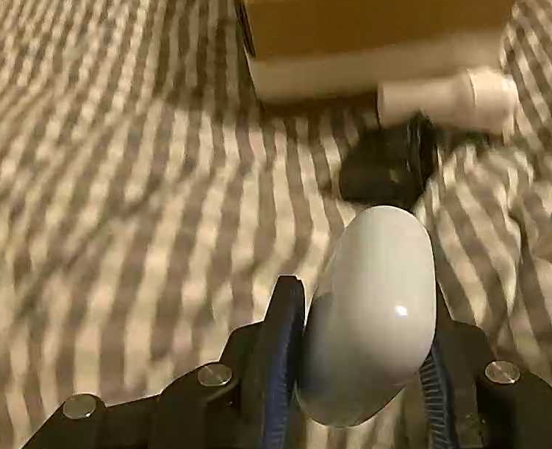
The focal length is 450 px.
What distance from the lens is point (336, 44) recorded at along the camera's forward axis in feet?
0.870

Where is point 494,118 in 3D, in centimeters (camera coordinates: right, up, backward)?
(14.7, 7.0, -27.5)

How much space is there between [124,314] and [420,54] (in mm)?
237

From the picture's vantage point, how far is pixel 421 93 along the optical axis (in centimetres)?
27.8

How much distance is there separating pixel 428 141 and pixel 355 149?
0.149ft

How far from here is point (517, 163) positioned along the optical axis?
0.261 m

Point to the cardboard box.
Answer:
(373, 18)

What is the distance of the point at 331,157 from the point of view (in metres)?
0.295

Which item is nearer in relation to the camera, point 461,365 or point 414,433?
point 461,365

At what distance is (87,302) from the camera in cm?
16.2

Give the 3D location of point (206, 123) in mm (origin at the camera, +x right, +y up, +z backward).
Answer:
(-47, 65, -288)

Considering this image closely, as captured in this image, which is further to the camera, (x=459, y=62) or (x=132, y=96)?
(x=132, y=96)

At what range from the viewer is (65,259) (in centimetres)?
18.0

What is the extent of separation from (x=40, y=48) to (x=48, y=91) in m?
0.088

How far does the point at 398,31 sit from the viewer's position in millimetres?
256

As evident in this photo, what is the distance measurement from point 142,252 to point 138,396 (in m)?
0.063

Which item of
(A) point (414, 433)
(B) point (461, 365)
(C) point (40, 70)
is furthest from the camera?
(C) point (40, 70)

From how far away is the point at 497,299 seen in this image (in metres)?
0.192

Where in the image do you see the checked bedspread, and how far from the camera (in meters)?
(79,150), 0.242 meters
